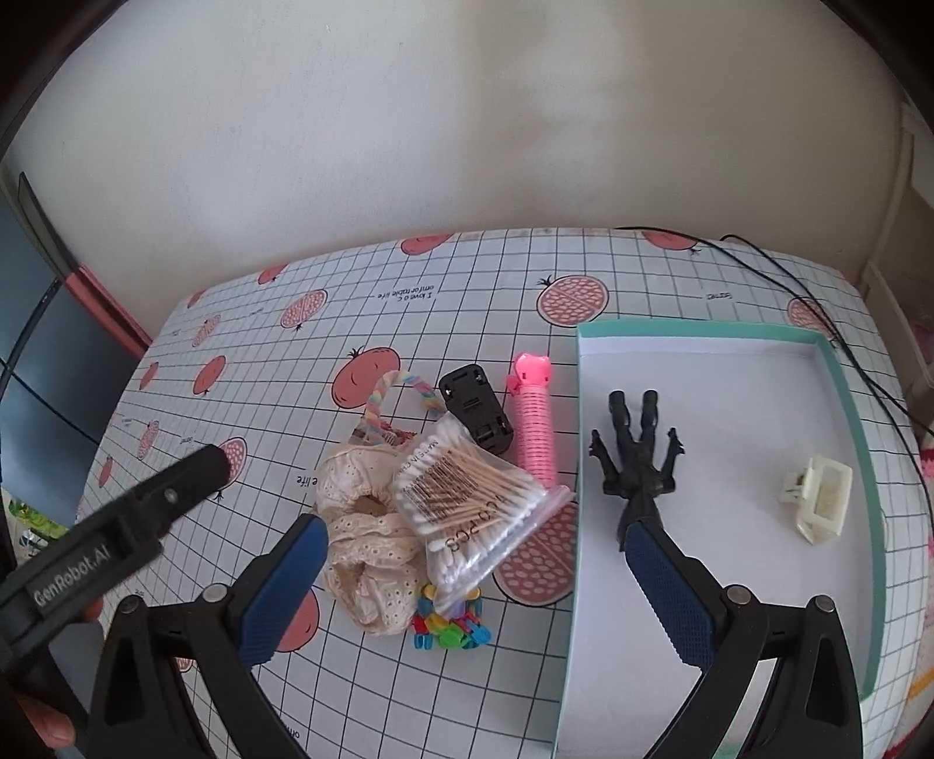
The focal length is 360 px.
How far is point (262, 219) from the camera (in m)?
0.49
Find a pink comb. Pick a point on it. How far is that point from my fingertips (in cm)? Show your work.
Where the fingertips would meet: pixel (475, 510), depth ≈ 12.9 cm
Pink comb: pixel (526, 386), depth ≈ 23.0 cm
Ahead = object depth - fingertip depth = 23.0 - 12.9 = 10.1 cm
Right of the fingertips ≈ 3.4 cm
Down from the fingertips ≈ -5.3 cm
Straight-line distance = √(ahead² + right² + down²) = √(10.1² + 3.4² + (-5.3)²) = 11.9 cm
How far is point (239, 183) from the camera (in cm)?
42.2
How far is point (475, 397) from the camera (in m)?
0.24
